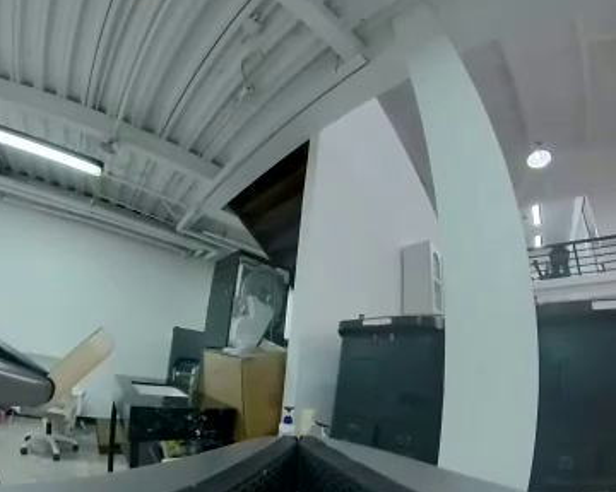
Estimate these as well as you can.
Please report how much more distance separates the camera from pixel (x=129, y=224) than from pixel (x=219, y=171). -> About 1.7 ft.
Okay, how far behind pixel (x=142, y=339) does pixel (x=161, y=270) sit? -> About 1.8 ft.
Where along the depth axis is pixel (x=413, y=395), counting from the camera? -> About 2.7 ft.
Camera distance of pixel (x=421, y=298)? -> About 6.7 ft.
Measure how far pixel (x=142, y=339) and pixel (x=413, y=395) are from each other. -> About 11.9 ft.
